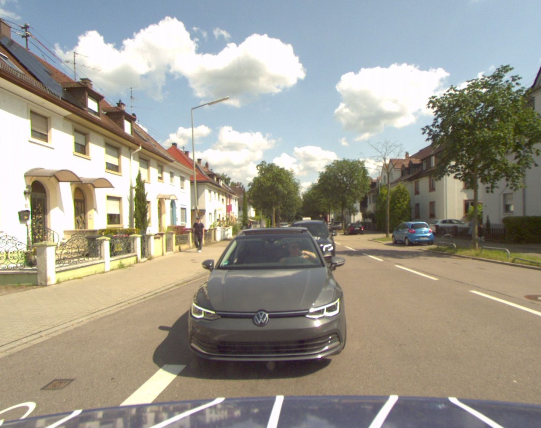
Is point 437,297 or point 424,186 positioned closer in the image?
point 437,297

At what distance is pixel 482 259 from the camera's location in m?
13.1

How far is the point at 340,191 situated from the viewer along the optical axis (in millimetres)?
47041

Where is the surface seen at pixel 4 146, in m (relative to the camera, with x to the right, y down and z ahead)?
(-8.94, -2.25, 11.75)

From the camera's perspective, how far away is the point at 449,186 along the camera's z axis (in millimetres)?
35105

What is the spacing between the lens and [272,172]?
2801 centimetres

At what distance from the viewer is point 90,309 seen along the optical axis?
6655 millimetres

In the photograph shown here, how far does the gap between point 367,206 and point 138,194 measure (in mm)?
49228

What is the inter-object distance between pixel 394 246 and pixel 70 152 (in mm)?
18656

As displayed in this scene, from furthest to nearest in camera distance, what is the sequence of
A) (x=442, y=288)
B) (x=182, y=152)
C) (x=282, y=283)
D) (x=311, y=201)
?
1. (x=311, y=201)
2. (x=182, y=152)
3. (x=442, y=288)
4. (x=282, y=283)

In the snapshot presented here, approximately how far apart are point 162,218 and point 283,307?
79.8ft

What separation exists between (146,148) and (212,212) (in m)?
21.0

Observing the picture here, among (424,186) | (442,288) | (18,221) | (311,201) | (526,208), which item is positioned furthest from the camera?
(311,201)

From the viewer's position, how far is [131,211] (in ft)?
68.1

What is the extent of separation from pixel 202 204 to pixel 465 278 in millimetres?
33426

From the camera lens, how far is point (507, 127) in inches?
492

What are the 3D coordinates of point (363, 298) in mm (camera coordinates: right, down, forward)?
(2005, 1819, 7114)

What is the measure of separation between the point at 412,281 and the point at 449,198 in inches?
1195

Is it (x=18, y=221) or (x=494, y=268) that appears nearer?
(x=494, y=268)

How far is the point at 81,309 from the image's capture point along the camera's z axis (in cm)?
666

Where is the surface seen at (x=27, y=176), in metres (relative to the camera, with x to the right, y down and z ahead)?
(-8.78, -1.34, 12.55)

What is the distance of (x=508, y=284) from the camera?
8.28 meters

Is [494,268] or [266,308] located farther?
[494,268]
